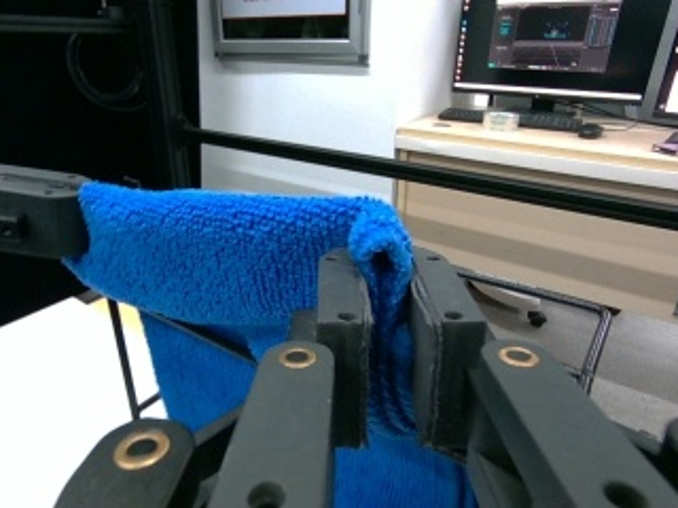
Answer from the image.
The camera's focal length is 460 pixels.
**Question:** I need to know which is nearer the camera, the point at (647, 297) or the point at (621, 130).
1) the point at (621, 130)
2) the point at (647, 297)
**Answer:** 2

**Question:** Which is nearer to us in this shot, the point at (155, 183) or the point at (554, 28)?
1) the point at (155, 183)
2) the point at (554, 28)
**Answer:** 2

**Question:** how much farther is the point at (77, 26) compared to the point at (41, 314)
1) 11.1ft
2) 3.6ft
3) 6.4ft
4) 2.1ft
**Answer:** 4

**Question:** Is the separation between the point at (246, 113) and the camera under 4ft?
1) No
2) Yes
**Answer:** 1

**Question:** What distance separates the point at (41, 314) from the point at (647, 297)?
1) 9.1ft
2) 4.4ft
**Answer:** 2

